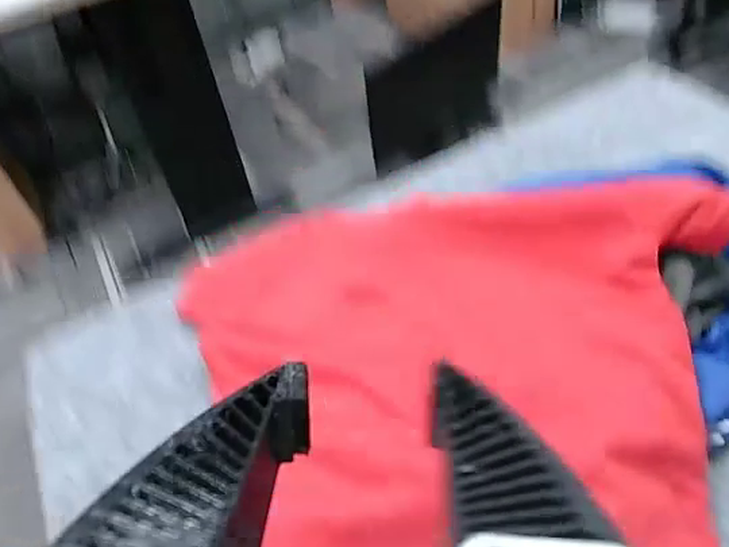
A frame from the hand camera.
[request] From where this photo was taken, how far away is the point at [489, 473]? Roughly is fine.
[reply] I'd estimate 4 inches.
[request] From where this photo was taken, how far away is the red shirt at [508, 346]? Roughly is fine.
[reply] I'd estimate 14 inches.
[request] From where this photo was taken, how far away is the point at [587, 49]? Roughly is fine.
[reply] I'd estimate 69 inches.
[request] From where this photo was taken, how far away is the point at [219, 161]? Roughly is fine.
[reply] I'd estimate 53 inches.
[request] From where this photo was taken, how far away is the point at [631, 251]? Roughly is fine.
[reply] I'd estimate 15 inches.
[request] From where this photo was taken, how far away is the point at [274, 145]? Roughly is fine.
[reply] I'd estimate 64 inches.
